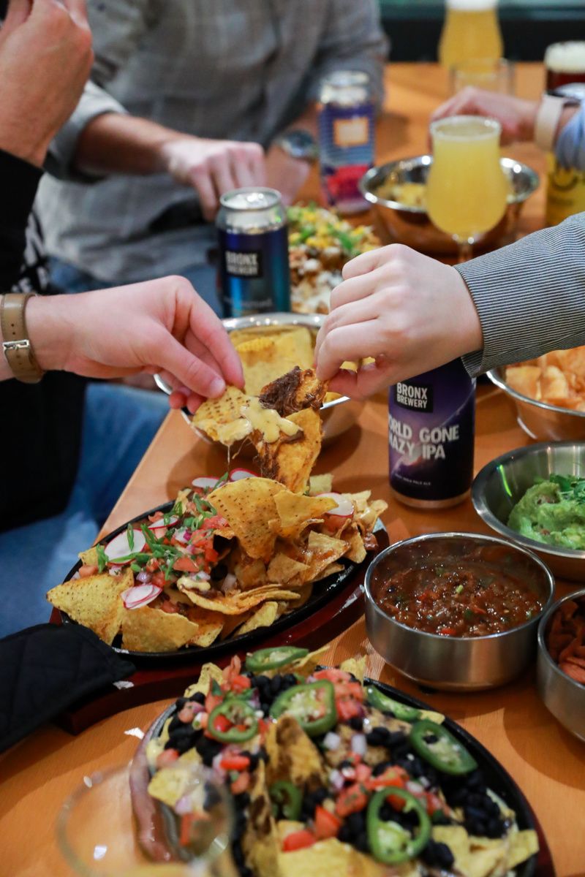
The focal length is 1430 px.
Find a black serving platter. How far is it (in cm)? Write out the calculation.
Pixel: (244, 639)
Edges: (65, 623), (370, 560)
Size in the image = sqrt((370 - 65)^2 + (623 - 560)^2) = 311 px
Physical size ≈ 22.1 cm
Distance = focal length * physical size / size in the image = 1430 * 22.1 / 311 = 101.6 cm
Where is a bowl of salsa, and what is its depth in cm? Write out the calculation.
Pixel: (456, 609)
Edges: (366, 609), (545, 609)
Size in the image = 545 - 366 = 179 px
Physical size ≈ 12.3 cm
Distance = focal length * physical size / size in the image = 1430 * 12.3 / 179 = 98.3 cm
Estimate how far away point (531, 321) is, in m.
1.057
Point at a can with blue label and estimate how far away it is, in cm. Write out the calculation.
Pixel: (432, 437)
Edges: (425, 507), (441, 367)
Size in the image = sqrt((441 - 425)^2 + (507 - 367)^2) = 141 px
Physical size ≈ 11.1 cm
Distance = focal length * physical size / size in the image = 1430 * 11.1 / 141 = 112.6 cm
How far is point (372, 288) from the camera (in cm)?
103.0
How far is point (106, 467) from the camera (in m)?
1.487
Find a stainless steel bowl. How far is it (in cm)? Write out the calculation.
Pixel: (330, 411)
Edges: (223, 321), (351, 425)
Size in the image = sqrt((351 - 223)^2 + (425 - 321)^2) = 165 px
Physical size ≈ 14.2 cm
Distance = focal length * physical size / size in the image = 1430 * 14.2 / 165 = 123.1 cm
